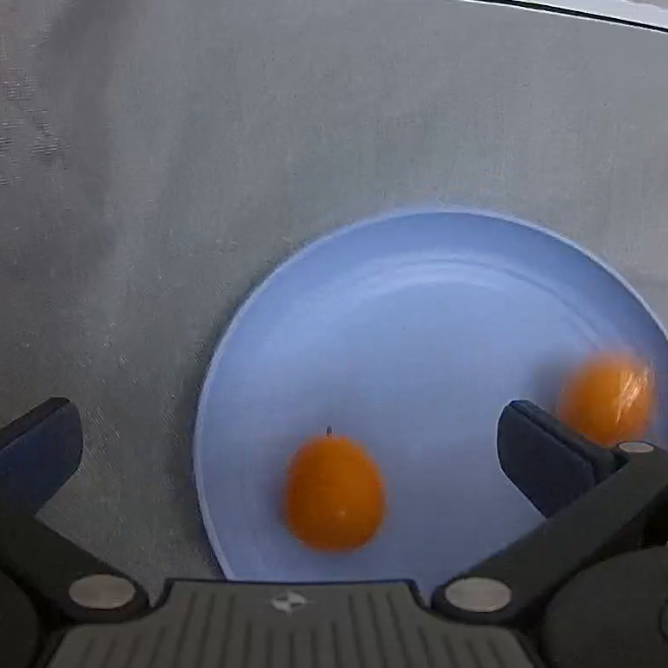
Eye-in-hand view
Someone wants to drag the plate seen at (449,269) to the bare orange seen at (336,496). Do they drag it right or left in the picture?

left

Is the bare orange seen at (336,496) too wide to fit between gripper fingers that open to 5.2 cm?

nope

When the bare orange seen at (336,496) is moved to the plate seen at (449,269), is the motion up or down in the image?

up

